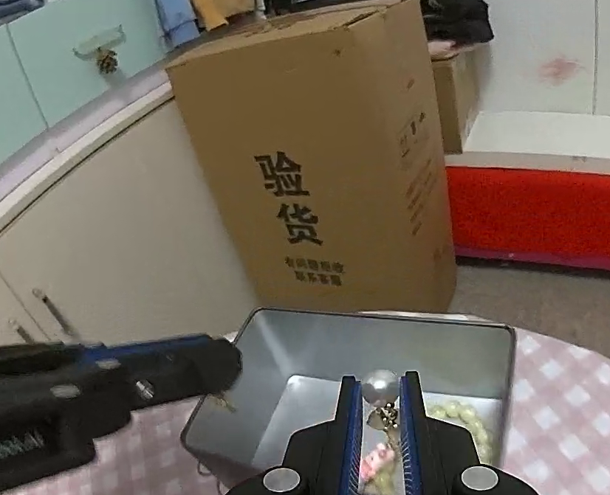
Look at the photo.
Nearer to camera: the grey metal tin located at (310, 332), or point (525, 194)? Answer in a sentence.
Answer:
The grey metal tin located at (310, 332) is the nearer one.
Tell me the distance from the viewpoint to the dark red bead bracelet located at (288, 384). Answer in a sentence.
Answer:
I'd need a view that shows the dark red bead bracelet, and this one doesn't.
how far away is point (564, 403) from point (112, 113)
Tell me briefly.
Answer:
Around 0.984 m, point to point.
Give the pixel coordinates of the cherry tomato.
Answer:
The camera can't see the cherry tomato from here.
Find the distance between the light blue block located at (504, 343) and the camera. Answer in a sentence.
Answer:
I don't see any light blue block in this image.
